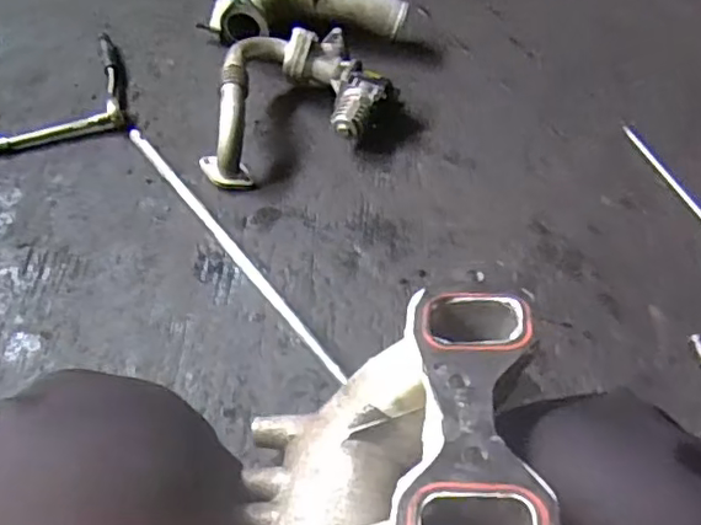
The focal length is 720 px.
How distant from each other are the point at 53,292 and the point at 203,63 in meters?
0.449

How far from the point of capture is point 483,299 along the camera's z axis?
0.350 meters

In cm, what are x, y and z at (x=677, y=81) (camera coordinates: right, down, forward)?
(51.8, -28.7, 115.8)

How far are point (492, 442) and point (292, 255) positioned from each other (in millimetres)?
648

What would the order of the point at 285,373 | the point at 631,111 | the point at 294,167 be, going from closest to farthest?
the point at 285,373, the point at 294,167, the point at 631,111

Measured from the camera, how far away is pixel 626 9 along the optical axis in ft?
4.182

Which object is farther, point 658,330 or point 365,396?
point 658,330

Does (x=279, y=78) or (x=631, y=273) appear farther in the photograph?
(x=279, y=78)

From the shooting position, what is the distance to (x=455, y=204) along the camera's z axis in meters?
0.979

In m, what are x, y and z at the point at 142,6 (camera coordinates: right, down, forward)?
(-0.339, -0.416, 1.170)

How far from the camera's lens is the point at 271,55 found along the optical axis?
41.07 inches

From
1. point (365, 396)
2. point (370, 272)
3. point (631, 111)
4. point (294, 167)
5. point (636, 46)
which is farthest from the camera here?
point (636, 46)

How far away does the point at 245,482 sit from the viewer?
354 millimetres

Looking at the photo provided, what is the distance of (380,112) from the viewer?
1.040 m

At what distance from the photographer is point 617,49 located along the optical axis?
120.4cm

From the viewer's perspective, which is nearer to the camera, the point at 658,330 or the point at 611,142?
the point at 658,330

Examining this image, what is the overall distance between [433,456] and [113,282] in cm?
67.7

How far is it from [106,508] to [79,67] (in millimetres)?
945

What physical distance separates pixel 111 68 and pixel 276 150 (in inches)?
11.57

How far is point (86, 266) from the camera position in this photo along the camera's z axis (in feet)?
2.922

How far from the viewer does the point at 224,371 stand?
2.681 feet

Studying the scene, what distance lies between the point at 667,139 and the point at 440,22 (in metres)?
0.413

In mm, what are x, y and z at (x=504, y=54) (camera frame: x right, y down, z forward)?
(247, -332, 1162)
